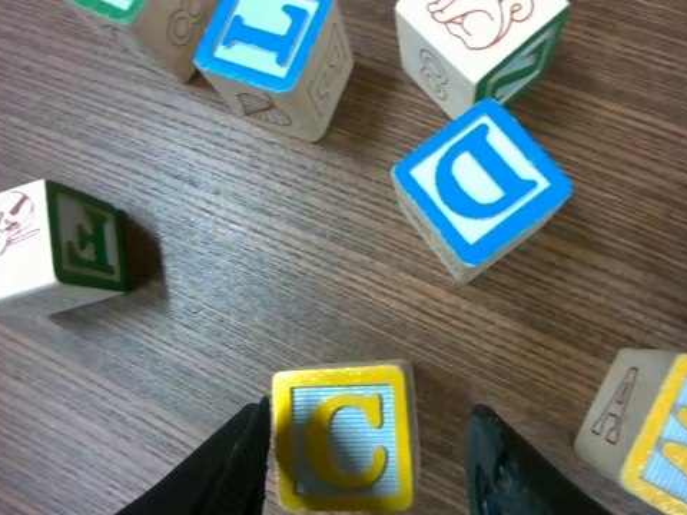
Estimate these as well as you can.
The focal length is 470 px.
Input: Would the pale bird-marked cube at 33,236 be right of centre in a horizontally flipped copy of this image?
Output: yes
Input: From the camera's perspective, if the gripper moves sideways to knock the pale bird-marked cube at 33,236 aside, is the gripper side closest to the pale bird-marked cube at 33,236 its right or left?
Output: left
